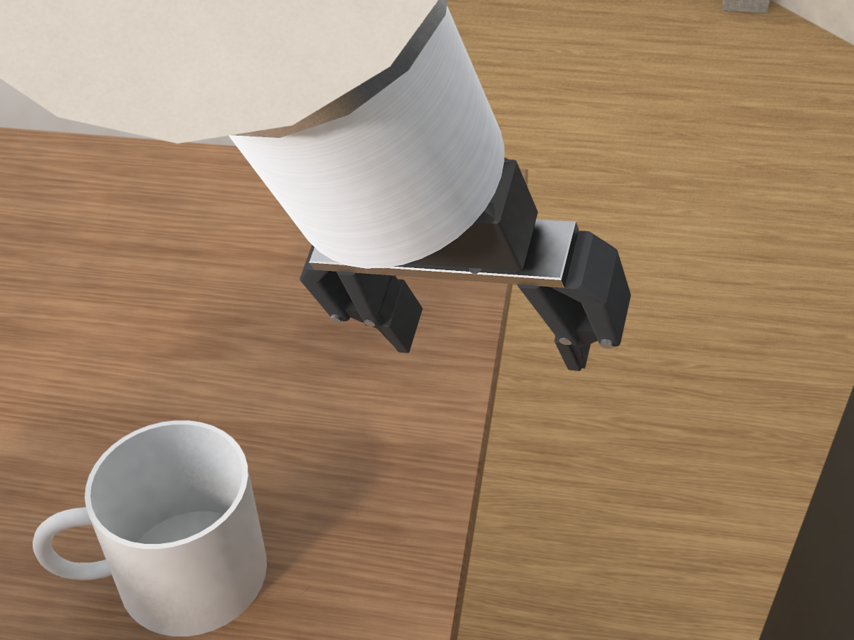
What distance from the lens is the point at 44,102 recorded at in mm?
209

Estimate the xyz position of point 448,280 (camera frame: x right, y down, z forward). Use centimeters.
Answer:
(1.7, -3.1, 84.8)

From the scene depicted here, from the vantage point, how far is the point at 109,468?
2.031 feet

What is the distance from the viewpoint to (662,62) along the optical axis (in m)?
2.753

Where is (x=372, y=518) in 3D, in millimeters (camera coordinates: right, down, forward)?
(-34, 125, 686)

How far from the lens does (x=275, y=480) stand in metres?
0.709

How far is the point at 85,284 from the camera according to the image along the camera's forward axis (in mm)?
853

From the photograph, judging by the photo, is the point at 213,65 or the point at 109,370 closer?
the point at 213,65

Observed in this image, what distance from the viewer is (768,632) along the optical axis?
1.364 metres

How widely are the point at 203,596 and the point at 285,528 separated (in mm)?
87

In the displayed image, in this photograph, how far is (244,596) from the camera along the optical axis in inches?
24.86

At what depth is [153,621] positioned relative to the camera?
621 millimetres

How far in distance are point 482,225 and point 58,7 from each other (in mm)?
162

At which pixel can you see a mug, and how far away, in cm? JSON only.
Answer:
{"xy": [164, 506], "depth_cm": 67.4}

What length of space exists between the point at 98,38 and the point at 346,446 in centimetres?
54.3

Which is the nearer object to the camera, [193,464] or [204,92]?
[204,92]

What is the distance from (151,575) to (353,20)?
1.447ft

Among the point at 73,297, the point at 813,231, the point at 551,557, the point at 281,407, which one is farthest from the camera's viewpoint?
the point at 813,231
